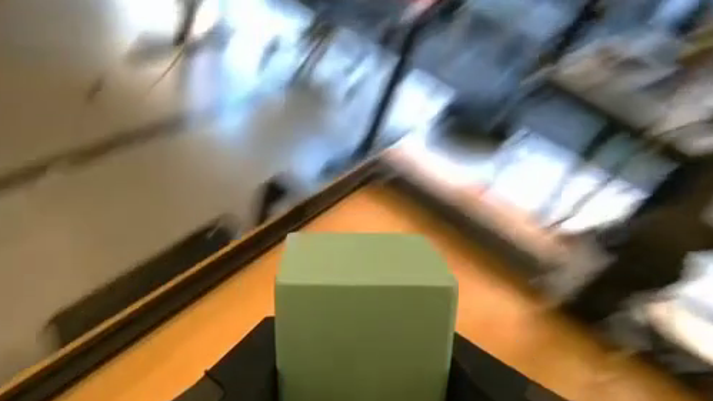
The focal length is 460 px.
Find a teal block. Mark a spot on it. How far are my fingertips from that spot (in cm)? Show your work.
Where the fingertips would meet: pixel (357, 342), depth ≈ 11.0 cm
Teal block: pixel (365, 284), depth ≈ 7.4 cm
Forward = object depth - fingertip depth = 7.4 - 11.0 = -3.6 cm
Right of the fingertips ≈ -0.2 cm
Down from the fingertips ≈ -1.5 cm
Total distance = √(forward² + right² + down²) = √((-3.6)² + (-0.2)² + (-1.5)²) = 3.9 cm
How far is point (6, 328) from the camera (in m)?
1.340
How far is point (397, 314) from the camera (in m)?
0.076
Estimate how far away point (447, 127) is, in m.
2.953
